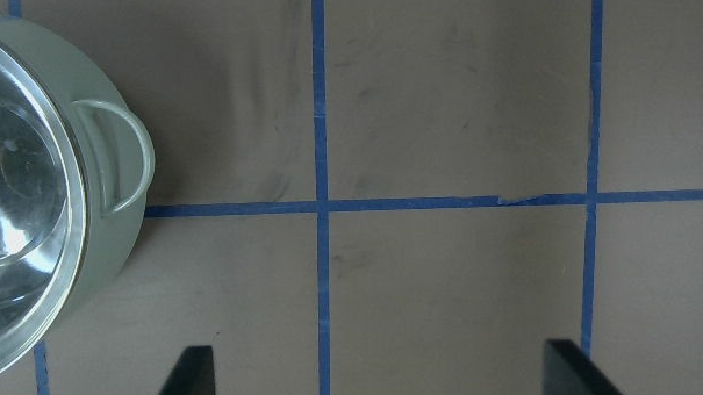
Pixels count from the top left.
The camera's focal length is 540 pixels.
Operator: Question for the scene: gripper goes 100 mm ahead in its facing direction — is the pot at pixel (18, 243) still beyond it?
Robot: Yep.
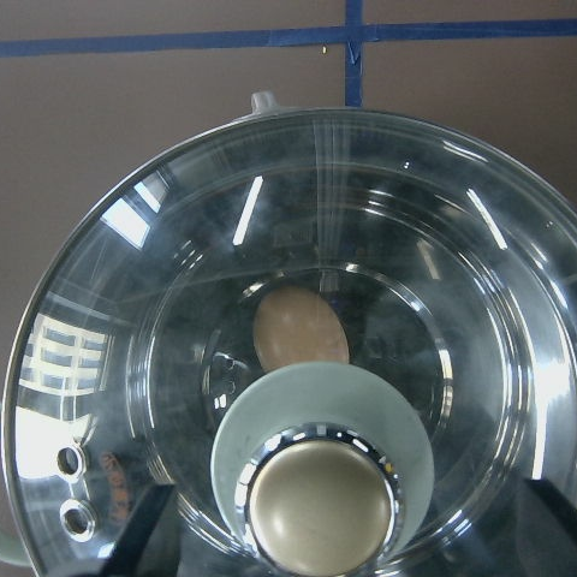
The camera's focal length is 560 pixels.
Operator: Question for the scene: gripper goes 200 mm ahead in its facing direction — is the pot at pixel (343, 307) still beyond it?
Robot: Nope.
